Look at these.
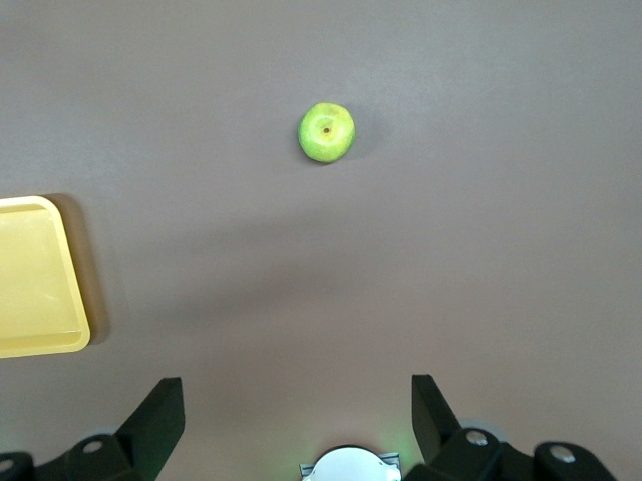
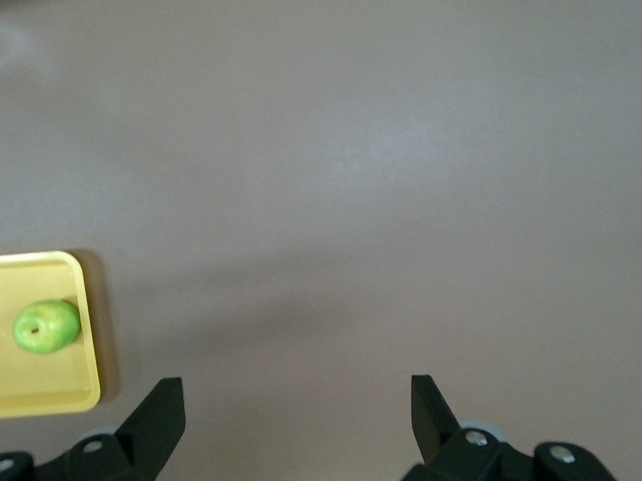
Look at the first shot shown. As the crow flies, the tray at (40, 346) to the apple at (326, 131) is 59.8 cm.
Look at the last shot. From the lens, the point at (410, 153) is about 59.4 cm away.
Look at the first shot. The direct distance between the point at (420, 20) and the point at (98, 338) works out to 73.4 cm.
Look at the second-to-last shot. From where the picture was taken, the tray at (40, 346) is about 65.2 cm away.
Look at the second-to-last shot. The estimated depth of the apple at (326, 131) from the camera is 52.9 cm.
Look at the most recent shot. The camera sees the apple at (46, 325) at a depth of 56.6 cm.
